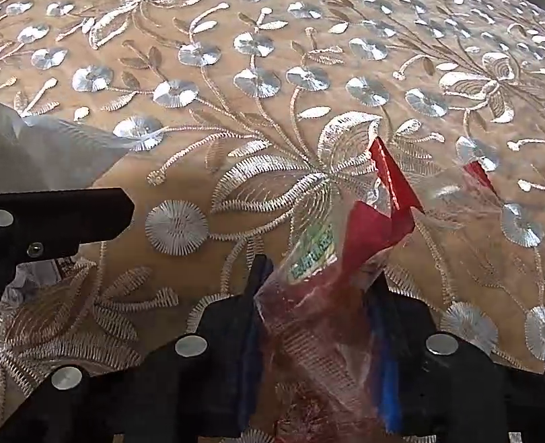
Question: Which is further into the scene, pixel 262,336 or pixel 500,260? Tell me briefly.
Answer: Checking pixel 262,336 against pixel 500,260, the farther from the camera turns out to be pixel 500,260.

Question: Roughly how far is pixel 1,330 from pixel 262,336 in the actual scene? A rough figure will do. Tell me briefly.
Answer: Going straight from pixel 1,330 to pixel 262,336 covers 0.10 metres.

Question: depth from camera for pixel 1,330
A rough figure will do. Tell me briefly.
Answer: The camera sees pixel 1,330 at a depth of 0.12 metres.

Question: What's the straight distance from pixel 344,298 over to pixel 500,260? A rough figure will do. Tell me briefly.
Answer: The Euclidean distance from pixel 344,298 to pixel 500,260 measures 0.10 metres.

